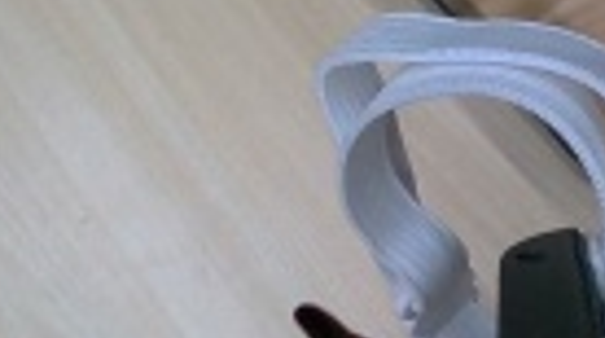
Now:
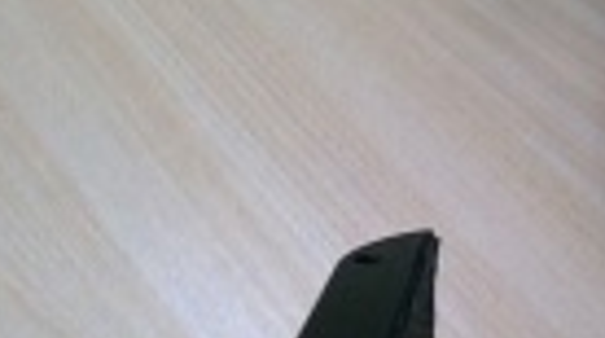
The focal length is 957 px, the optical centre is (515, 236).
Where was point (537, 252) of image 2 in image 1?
out of view
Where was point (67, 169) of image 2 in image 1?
[150, 282]
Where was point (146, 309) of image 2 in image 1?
out of view
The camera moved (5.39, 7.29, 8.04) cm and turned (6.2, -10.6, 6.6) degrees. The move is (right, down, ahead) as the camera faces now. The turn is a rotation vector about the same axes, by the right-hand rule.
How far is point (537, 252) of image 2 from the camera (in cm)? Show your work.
Match in image 1: out of view, so can't triangulate
Depth ~ 18.9 cm
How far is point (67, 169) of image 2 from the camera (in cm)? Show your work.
Match in image 1: (150, 282)
Lens distortion: small
Corrected for the turn = (150, 282) rotated by (-6.2, 10.6, -6.6) degrees = (351, 412)
Shift in x = 351 - 67 = 284 px
Pixels from centre = 351 - 515 = -164 px
Depth = (focal length * move right - pixels from centre * move ahead) / shift = (957 * 5.39 - (-164) * 8.04) / 284 = (5158.23 - (-1318.56)) / 284 = 6476.79 / 284 = 22.8 cm
